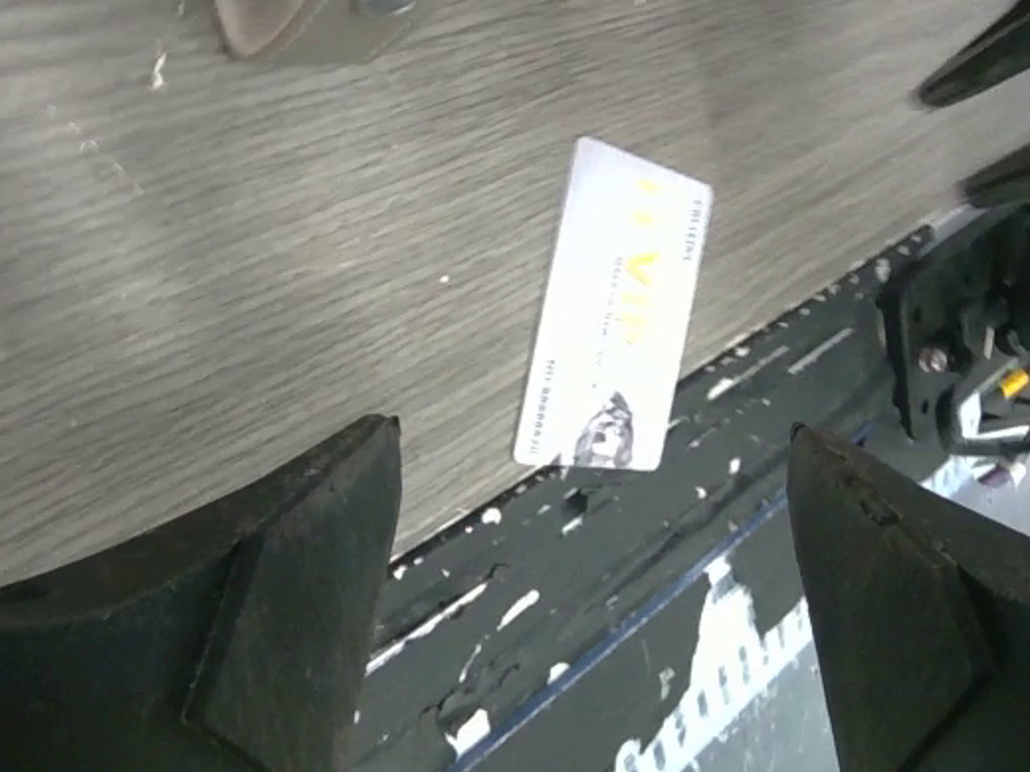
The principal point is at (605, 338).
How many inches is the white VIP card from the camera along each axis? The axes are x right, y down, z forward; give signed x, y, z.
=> (0.4, -1.4, 9.2)
